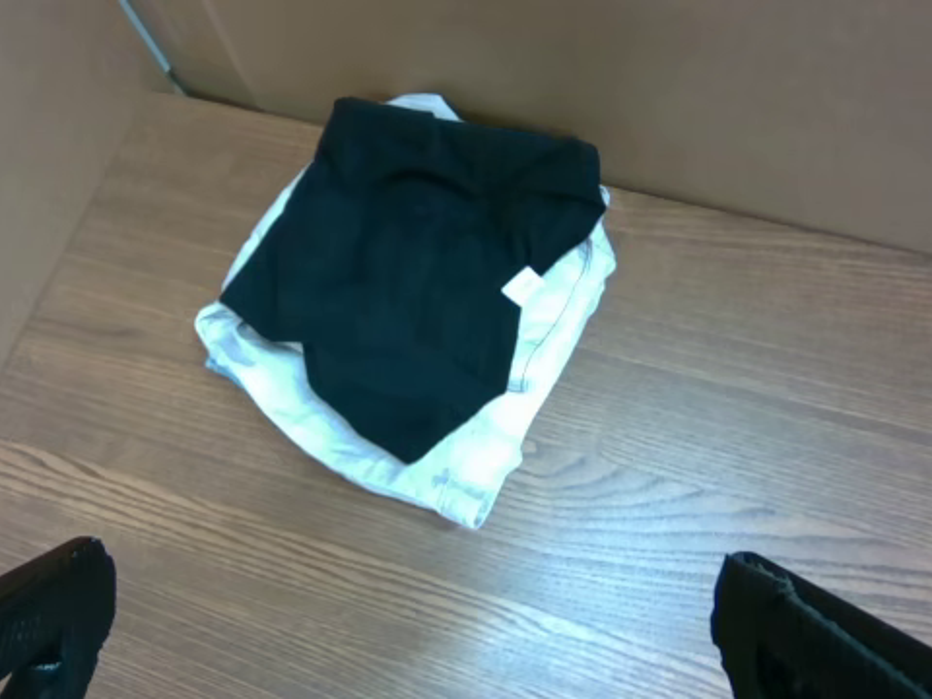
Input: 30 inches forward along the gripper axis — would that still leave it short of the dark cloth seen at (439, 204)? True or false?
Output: false
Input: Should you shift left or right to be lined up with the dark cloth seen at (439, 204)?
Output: right
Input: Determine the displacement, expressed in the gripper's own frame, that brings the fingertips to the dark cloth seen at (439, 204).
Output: right by 0.6 inches; down by 1.5 inches; forward by 16.1 inches
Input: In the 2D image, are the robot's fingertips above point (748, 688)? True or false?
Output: true
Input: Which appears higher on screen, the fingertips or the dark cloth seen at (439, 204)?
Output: the dark cloth seen at (439, 204)
